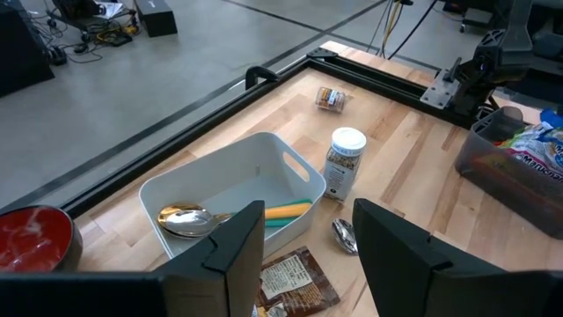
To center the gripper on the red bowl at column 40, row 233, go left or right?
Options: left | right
left
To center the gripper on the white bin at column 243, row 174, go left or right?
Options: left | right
left
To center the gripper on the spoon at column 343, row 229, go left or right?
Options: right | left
right
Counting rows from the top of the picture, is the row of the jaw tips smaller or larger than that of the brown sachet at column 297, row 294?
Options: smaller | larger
smaller
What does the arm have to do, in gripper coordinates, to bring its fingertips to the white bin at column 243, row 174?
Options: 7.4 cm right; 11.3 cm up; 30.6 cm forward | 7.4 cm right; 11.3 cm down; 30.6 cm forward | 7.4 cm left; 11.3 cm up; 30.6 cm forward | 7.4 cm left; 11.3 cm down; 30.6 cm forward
7.4 cm left; 11.3 cm down; 30.6 cm forward
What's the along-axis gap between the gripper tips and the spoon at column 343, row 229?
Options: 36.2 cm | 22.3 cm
22.3 cm
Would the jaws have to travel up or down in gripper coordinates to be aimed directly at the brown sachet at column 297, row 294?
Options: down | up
down
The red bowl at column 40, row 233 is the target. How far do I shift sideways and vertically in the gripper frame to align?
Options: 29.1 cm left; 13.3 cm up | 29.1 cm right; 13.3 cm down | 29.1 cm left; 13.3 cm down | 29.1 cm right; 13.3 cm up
29.1 cm left; 13.3 cm down
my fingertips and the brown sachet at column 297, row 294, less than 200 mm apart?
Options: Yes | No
No
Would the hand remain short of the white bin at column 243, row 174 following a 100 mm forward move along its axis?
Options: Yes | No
Yes
